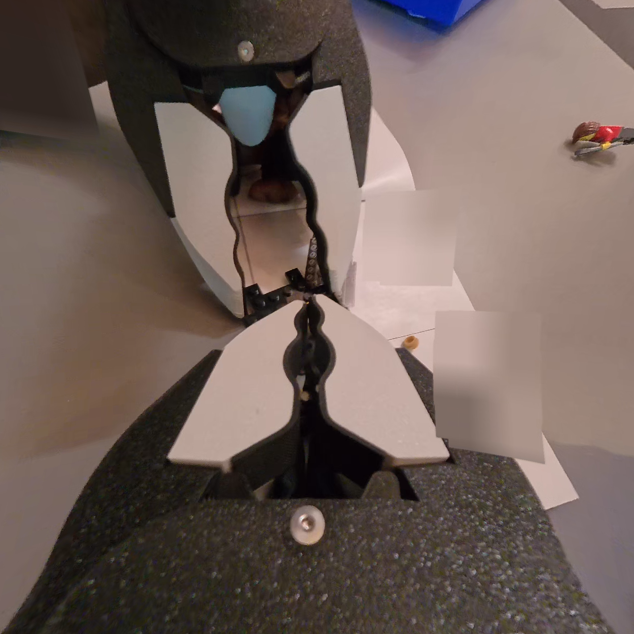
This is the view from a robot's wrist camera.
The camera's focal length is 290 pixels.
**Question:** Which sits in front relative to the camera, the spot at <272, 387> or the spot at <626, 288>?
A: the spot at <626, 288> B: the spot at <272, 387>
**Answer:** B

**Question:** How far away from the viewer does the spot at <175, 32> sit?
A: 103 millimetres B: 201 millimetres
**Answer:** A

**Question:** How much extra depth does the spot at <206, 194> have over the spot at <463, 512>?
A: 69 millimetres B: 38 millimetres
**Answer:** A

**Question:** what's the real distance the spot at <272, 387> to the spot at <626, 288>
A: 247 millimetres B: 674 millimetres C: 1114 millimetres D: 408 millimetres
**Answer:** A

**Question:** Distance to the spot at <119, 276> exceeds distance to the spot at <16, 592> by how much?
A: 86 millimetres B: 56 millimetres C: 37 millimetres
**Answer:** B

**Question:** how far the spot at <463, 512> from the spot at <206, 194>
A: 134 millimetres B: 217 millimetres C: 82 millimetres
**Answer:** A

